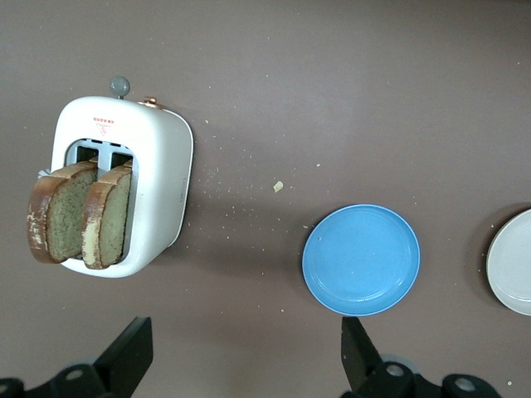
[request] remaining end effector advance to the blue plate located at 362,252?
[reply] 15.2 in
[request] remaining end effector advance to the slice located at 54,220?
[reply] 6.5 in
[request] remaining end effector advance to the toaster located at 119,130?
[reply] 8.4 in
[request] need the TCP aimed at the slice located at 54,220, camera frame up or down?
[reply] up
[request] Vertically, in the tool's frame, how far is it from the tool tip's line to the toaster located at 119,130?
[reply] 5.0 in up
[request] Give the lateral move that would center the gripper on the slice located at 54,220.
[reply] 8.2 in left
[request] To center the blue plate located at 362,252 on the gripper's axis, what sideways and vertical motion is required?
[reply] 6.7 in right / 2.3 in down
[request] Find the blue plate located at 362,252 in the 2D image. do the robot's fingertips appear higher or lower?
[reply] lower
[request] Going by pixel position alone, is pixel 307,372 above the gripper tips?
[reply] no
